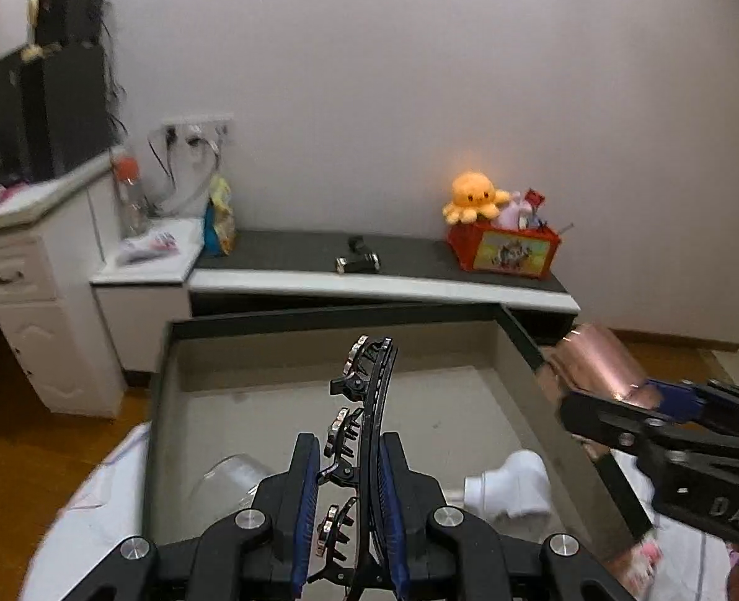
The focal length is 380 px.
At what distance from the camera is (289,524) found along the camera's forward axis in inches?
2.69

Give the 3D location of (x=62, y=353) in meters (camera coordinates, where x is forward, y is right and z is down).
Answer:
(0.801, -0.848, 0.119)

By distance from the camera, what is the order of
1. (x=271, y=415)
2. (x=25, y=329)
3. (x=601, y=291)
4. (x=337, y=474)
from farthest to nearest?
(x=601, y=291)
(x=25, y=329)
(x=271, y=415)
(x=337, y=474)

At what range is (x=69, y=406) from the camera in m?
0.920

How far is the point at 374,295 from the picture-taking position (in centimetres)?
99.0

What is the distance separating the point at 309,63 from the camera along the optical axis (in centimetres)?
97.0

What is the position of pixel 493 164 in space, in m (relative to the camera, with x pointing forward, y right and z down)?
(1.199, 0.421, -0.470)

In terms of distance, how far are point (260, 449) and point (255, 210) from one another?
3.586 ft

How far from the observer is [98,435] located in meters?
0.917

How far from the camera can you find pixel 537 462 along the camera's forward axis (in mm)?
199

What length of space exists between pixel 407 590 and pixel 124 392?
1323 mm

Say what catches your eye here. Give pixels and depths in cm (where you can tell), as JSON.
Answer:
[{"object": "black hair clip", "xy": [362, 435]}, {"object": "open box", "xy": [477, 330], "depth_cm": 33.5}]

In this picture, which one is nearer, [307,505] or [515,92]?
[307,505]

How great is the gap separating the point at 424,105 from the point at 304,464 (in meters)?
1.196

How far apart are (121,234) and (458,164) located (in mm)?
1111

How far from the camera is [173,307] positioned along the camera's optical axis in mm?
941

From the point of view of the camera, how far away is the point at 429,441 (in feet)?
0.857

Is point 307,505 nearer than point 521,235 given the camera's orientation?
Yes
